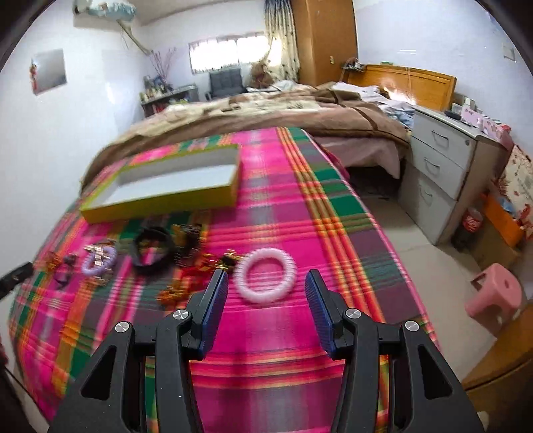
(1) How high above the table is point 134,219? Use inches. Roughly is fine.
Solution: about 0 inches
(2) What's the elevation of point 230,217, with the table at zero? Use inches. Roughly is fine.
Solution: about 0 inches
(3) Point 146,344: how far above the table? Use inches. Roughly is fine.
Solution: about 3 inches
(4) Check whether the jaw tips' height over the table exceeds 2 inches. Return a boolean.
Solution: false
